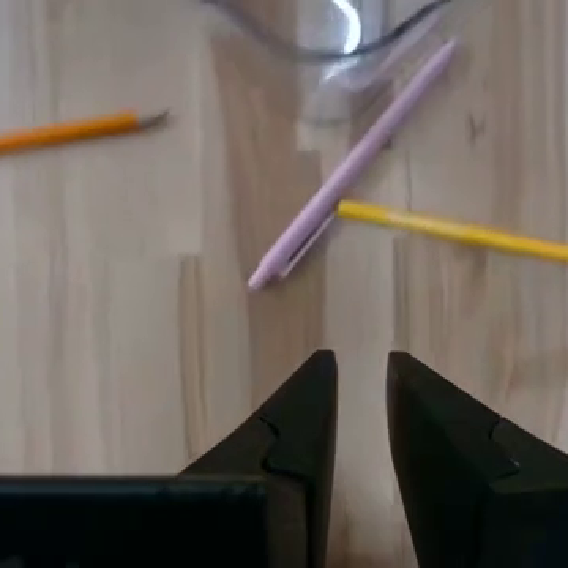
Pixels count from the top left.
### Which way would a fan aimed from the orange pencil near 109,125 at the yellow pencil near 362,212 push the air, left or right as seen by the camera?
right

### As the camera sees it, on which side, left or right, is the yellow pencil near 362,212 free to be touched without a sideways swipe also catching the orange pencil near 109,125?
right

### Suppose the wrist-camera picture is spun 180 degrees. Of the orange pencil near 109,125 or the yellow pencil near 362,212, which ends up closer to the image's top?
the yellow pencil

